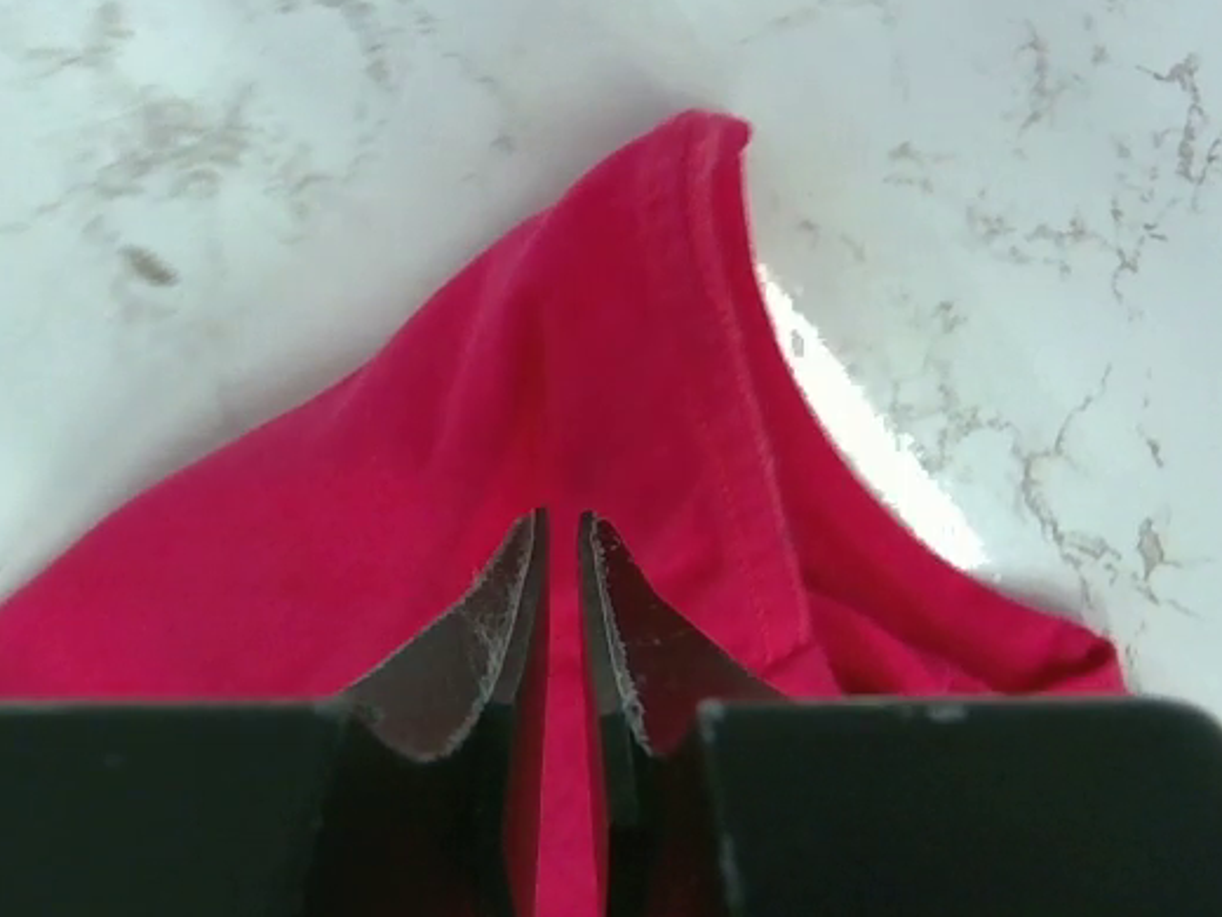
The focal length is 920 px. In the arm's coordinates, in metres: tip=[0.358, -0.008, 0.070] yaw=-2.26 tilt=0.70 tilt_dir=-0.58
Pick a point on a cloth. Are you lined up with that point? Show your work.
Cloth: pixel (532, 379)
Spot straight below the gripper: (581, 483)
Offset right in the picture ~ -0.010 m
Offset up in the picture ~ 0.022 m
Picture right, in the arm's axes = (cos(yaw), sin(yaw)) = (cos(-2.26), sin(-2.26)) = (-0.636, -0.772)
Picture up, in the arm's axes = (-sin(yaw), cos(yaw)) = (0.772, -0.636)
Move = offset right * picture right + offset up * picture up = -0.010 * (-0.636, -0.772) + 0.022 * (0.772, -0.636) = (0.023, -0.006) m
Target = tip + move = (0.358, -0.008) + (0.023, -0.006) = (0.381, -0.014) m
Length of the move = sqrt(0.023**2 + (-0.006)**2) = 0.024 m
Lined up (within 0.02 m)? 0.024 >= 0.02, so no
